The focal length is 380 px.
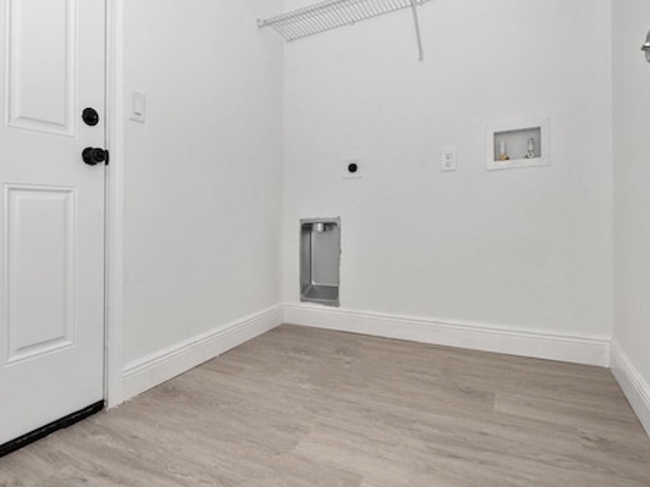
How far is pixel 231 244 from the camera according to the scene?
1.90 meters

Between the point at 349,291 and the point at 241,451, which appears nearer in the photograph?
the point at 241,451

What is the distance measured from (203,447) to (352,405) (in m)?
0.52

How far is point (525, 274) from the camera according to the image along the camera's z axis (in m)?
1.91

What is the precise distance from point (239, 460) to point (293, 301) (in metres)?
1.36

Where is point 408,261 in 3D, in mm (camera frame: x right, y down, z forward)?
(426, 90, 2106)

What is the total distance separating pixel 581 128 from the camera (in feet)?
5.89

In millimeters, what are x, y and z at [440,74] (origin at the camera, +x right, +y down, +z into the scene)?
(570, -867, 2002)

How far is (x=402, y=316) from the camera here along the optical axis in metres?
2.12

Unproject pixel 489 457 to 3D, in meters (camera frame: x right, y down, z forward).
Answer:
(0.43, 0.57, 1.11)

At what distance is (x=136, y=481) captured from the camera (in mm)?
918

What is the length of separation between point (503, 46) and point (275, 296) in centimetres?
175

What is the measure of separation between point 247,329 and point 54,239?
111cm

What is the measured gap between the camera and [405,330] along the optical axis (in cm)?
211

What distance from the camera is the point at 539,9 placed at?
1833 millimetres

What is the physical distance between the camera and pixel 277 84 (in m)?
2.29

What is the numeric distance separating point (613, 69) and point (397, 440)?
5.63 ft

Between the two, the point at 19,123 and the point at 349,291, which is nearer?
the point at 19,123

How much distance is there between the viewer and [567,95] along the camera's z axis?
5.92 feet

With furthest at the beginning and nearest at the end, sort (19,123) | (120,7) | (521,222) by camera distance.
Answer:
1. (521,222)
2. (120,7)
3. (19,123)

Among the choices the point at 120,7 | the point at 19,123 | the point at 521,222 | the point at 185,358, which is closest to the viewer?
the point at 19,123

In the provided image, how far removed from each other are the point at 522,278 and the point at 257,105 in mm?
1608

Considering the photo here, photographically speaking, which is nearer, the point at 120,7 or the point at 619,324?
the point at 120,7
